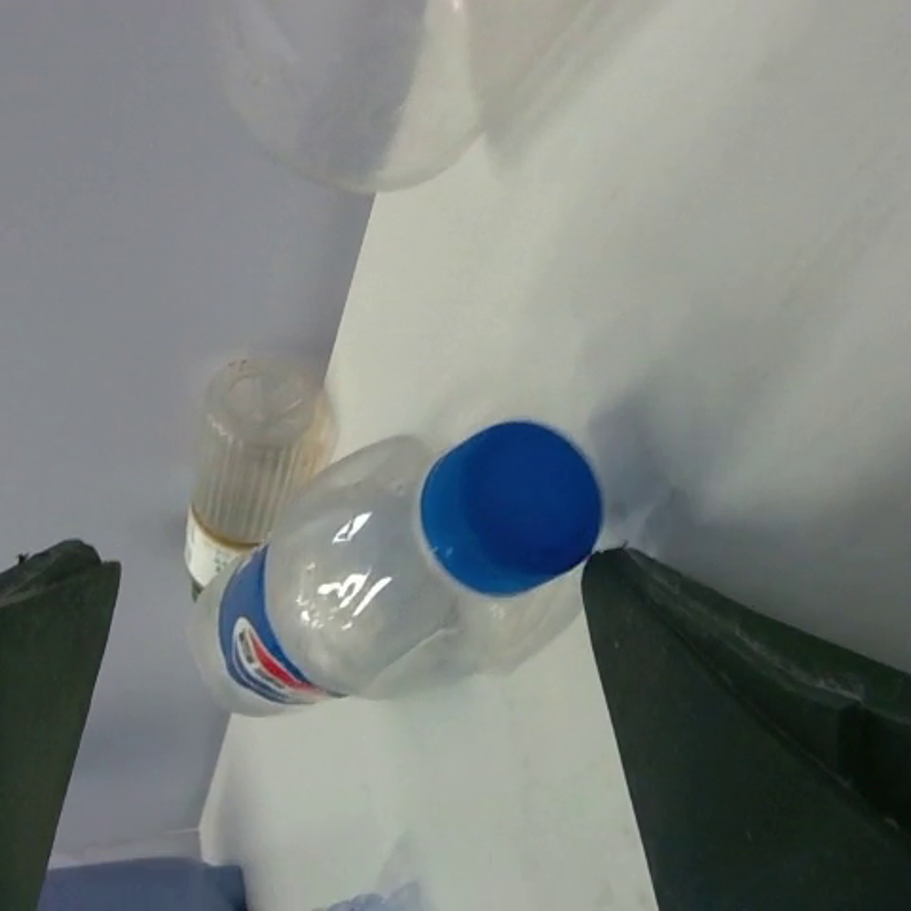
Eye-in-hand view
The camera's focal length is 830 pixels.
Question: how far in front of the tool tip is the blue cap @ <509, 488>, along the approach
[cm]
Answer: Approximately 0.6 cm.

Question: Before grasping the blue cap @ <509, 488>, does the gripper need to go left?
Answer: No.

